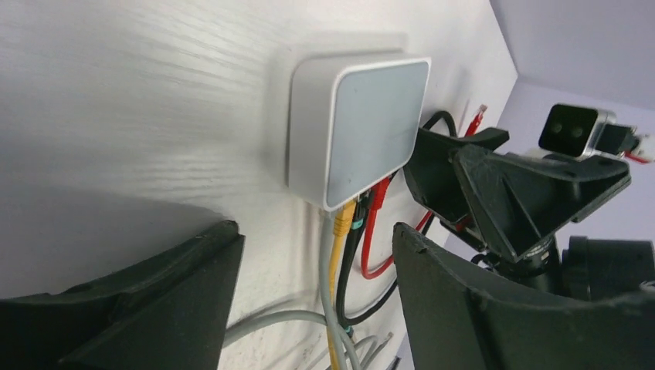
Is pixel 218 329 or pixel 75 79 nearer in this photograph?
pixel 75 79

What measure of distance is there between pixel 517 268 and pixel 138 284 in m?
0.281

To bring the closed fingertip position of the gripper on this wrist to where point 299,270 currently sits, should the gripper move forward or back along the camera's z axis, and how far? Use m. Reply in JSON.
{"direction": "forward", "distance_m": 0.073}

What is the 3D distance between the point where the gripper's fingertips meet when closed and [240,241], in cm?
3.3

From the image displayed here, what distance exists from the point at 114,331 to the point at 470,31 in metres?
0.344

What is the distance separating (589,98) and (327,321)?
0.666 meters

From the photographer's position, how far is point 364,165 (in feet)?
0.580

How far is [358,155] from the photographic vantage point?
168mm

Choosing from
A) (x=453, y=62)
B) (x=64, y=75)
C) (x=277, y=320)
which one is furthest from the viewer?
(x=453, y=62)

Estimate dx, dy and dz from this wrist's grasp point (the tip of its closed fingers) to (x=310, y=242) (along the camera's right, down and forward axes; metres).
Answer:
(-0.005, 0.018, 0.070)

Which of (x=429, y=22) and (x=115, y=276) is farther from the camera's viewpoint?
(x=429, y=22)

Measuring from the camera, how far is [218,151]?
128 millimetres

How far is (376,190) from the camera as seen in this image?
0.227 m

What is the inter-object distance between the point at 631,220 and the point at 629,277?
493 mm

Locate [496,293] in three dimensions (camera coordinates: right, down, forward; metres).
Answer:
(0.036, 0.022, 0.070)

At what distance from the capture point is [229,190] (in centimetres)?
14.0

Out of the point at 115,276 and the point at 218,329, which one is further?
the point at 218,329

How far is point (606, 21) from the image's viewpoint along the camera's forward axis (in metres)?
0.335

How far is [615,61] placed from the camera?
0.428m

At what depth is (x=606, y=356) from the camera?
0.038 m

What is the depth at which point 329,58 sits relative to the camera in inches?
6.16

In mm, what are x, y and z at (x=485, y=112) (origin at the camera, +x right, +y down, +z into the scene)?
(247, -118, 513)

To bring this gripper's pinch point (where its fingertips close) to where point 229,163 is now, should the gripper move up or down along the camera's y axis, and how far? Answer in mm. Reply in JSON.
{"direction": "up", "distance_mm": 27}

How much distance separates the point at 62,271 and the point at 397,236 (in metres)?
0.114

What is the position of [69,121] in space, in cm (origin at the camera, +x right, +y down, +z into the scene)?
(-6.5, -1.7, 8.4)

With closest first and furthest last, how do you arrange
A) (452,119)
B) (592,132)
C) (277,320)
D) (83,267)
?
(83,267)
(277,320)
(592,132)
(452,119)

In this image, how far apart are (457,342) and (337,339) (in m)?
0.186
